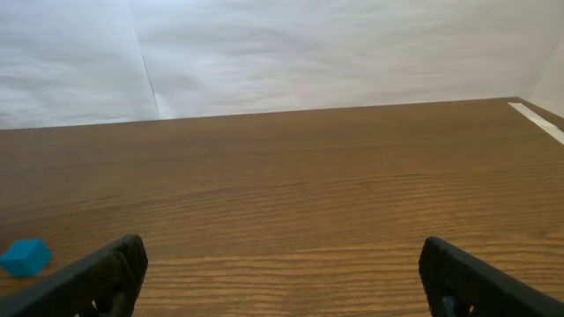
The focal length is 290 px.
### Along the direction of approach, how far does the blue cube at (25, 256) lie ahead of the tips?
about 0.132 m

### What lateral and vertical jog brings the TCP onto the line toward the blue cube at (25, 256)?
left 0.262 m, down 0.149 m

